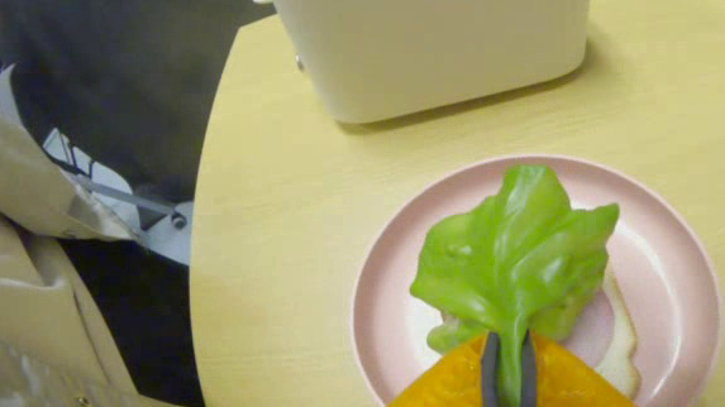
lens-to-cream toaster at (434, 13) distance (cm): 21.9
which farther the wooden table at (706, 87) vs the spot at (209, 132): spot at (209, 132)
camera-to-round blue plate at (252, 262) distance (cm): No round blue plate visible
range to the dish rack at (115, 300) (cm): No dish rack in view
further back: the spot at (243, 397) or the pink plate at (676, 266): spot at (243, 397)
